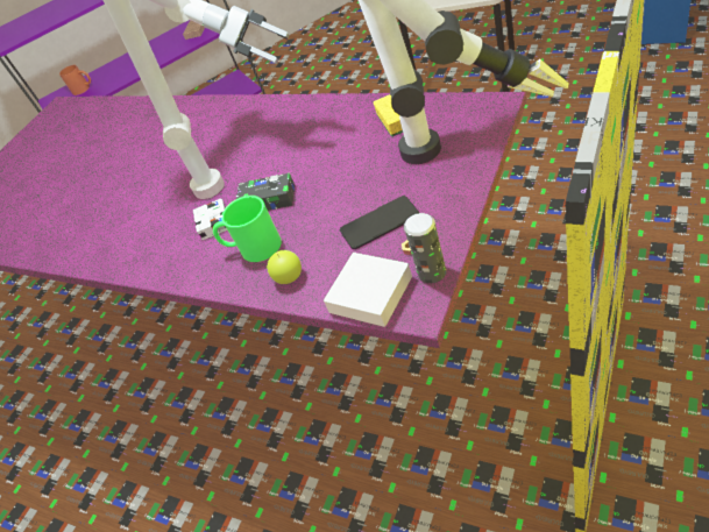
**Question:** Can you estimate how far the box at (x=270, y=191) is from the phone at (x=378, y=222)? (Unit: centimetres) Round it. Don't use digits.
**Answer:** twenty-seven centimetres

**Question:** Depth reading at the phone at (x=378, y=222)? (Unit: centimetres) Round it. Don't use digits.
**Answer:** one hundred twenty-eight centimetres

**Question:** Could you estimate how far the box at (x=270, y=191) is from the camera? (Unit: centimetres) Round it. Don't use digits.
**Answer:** one hundred forty centimetres

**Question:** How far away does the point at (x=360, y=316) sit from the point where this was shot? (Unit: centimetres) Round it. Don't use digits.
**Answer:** one hundred twelve centimetres

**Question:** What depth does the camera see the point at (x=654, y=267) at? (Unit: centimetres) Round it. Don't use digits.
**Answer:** one hundred ninety-five centimetres

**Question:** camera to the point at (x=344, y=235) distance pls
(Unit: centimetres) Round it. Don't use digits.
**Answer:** one hundred twenty-eight centimetres

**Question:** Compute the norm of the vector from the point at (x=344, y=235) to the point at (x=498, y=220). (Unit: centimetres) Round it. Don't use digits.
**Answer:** one hundred eleven centimetres

